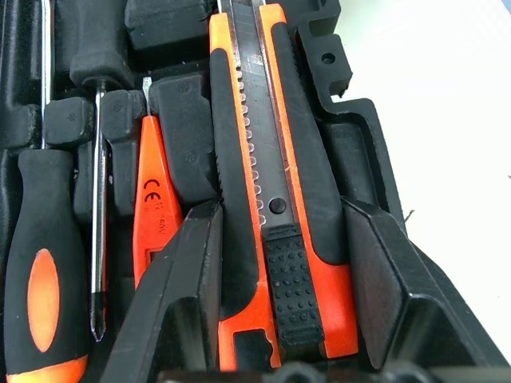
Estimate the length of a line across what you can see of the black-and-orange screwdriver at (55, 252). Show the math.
Actual span ≈ 2.4 cm
Edges: (9, 252), (84, 252)
Apparent span = 84 - 9 = 75 px
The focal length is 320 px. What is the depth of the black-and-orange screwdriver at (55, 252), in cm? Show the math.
Depth = focal length × actual span / apparent span = 320 × 2.4 / 75 = 10.2 cm
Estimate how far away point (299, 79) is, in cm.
10.8
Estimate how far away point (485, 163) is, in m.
0.12
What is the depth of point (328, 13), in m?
0.12
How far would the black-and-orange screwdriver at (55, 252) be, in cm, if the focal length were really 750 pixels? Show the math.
Depth = focal length × actual span / apparent span = 750 × 2.4 / 75 = 24.0 cm
